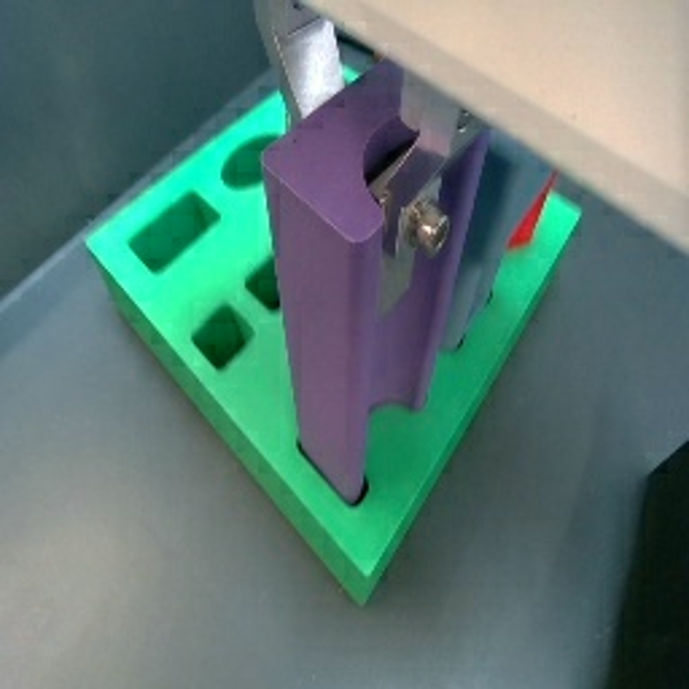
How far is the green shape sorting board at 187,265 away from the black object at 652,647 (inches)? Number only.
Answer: 10.6
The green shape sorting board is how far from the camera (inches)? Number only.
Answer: 9.8
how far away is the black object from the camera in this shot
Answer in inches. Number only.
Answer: 7.1
